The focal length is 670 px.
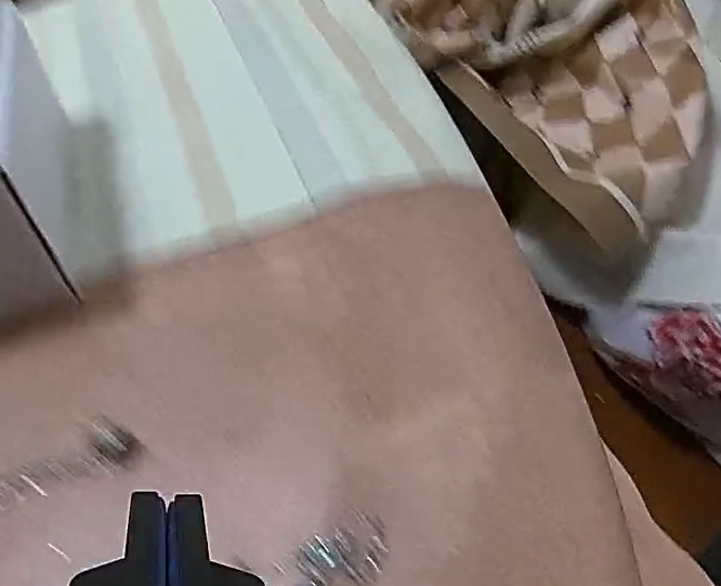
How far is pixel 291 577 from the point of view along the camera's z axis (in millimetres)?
167

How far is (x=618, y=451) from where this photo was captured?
0.653 meters

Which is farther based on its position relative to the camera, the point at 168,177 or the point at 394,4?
the point at 394,4

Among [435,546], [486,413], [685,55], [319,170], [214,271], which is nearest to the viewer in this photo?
[435,546]

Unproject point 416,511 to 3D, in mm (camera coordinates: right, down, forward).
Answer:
(17, 59, 178)

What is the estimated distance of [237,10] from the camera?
1.085 feet

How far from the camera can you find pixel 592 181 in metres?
0.567

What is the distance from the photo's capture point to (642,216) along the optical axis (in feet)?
1.846

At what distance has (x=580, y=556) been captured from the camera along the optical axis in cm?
17.0

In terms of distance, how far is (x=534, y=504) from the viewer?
0.180 m

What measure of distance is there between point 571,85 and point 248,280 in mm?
565

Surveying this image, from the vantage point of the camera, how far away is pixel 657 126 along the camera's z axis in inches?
23.29

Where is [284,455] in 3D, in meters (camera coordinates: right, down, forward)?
(-0.021, 0.047, 0.188)

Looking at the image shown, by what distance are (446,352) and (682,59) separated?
0.546 m

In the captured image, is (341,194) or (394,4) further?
(394,4)

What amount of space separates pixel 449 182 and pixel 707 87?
481mm

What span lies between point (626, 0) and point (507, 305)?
1.856 feet

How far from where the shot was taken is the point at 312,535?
0.174 metres

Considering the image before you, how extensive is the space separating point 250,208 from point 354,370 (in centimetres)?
7.9

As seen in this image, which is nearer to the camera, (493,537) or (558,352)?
(493,537)

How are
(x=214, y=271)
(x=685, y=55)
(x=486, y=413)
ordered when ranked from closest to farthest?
(x=486, y=413), (x=214, y=271), (x=685, y=55)

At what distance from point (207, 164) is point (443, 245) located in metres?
0.100

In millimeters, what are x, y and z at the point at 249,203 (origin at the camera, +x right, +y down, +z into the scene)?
(-41, -34, 247)
